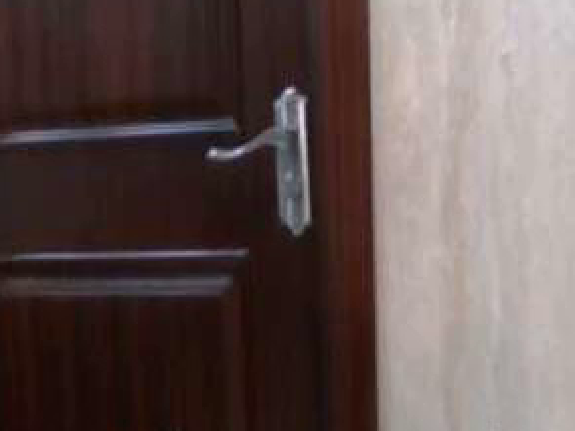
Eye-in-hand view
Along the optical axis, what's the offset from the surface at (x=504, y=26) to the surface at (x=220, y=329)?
About 8.3 in
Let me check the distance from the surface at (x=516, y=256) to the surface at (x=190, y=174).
About 17.1 in
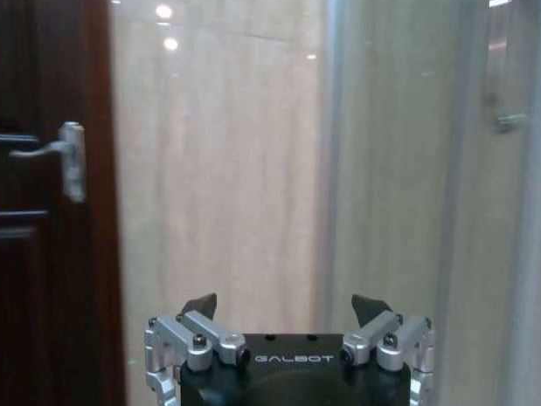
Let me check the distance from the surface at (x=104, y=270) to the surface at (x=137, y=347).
About 6.3 in
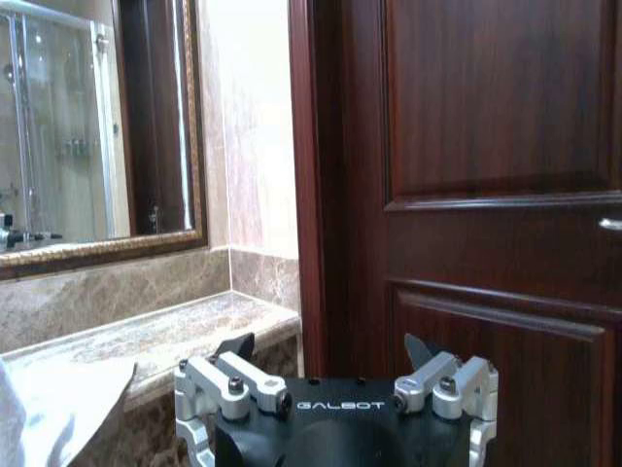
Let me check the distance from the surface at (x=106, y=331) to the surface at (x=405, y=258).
About 29.8 in
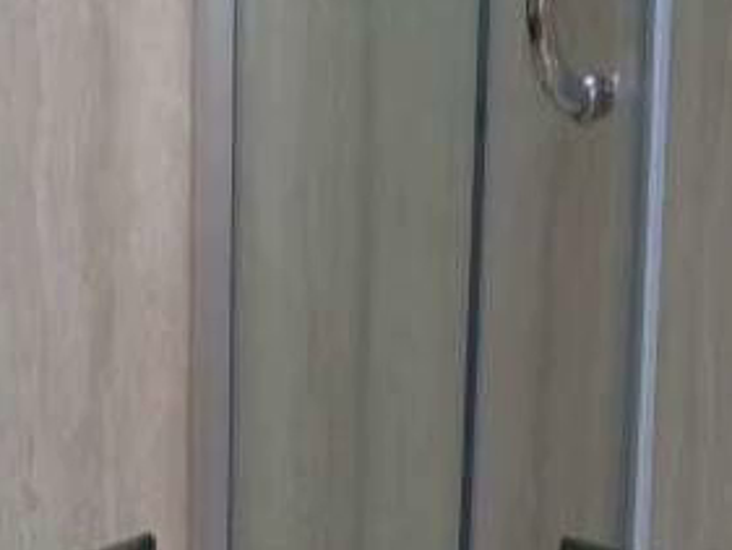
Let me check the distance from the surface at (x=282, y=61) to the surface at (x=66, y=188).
About 8.0 in
